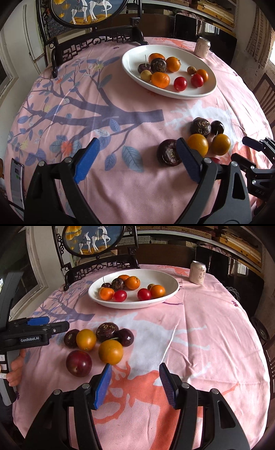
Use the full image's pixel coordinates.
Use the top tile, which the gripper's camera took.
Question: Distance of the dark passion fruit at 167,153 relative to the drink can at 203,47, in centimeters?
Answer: 44.6 cm

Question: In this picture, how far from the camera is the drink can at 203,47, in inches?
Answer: 12.9 in

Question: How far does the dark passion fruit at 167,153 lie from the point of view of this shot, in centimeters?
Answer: 12.7 cm

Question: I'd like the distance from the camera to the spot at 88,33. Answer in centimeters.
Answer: 29.3 cm

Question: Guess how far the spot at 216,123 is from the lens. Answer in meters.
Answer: 0.150 m

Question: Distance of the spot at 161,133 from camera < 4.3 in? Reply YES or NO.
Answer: NO

